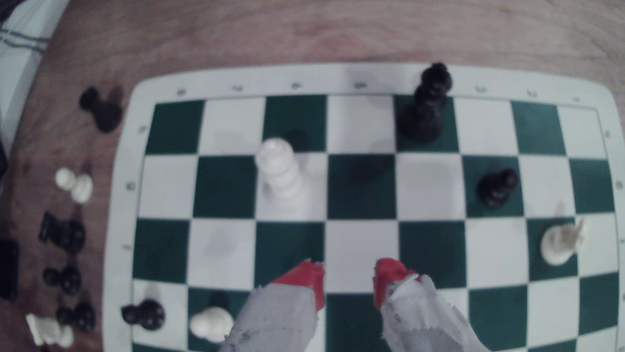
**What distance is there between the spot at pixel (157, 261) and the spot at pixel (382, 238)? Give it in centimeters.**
About 12.6 cm.

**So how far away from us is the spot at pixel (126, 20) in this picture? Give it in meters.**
About 0.286 m.

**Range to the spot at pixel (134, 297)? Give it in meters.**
About 0.215 m.

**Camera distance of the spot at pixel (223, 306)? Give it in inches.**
About 8.3 in.

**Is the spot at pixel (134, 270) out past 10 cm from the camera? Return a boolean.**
True

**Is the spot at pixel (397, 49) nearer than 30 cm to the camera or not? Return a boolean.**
True

